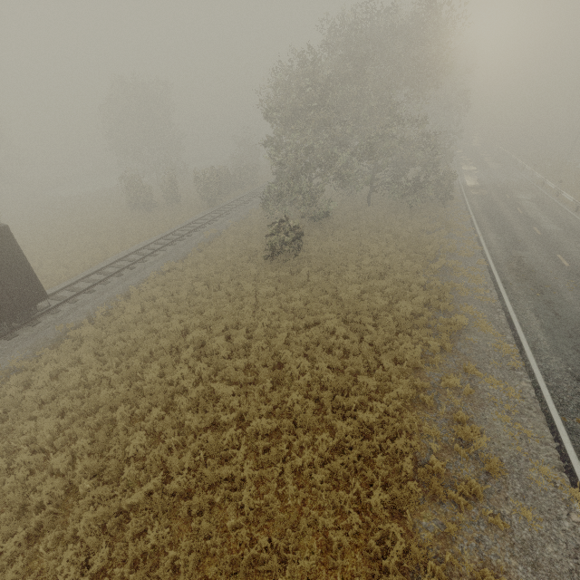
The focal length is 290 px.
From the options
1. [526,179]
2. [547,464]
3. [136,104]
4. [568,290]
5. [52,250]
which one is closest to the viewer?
[547,464]

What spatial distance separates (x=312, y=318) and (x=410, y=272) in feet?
24.5

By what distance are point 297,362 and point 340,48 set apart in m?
21.6

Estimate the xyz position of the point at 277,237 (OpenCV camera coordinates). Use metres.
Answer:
(-0.80, -3.39, 18.86)

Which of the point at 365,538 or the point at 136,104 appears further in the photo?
the point at 136,104

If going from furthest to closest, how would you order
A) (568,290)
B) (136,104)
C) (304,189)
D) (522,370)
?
(136,104) → (304,189) → (568,290) → (522,370)

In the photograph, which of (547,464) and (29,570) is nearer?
(29,570)

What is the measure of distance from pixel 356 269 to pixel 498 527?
508 inches

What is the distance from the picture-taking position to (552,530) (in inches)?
257

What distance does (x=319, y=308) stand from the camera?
1462 cm

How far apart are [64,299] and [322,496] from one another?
16.2m

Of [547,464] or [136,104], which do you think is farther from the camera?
[136,104]

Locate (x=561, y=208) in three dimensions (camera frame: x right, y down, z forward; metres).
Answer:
(23.05, -6.89, 24.62)

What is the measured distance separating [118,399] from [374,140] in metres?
21.4

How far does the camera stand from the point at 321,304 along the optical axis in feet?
48.1

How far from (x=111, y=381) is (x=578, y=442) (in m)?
15.1

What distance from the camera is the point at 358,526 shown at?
6.75 m

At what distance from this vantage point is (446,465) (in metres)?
7.89

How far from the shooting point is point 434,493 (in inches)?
289

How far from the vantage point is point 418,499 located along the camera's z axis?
24.0ft

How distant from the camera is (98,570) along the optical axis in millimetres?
6598
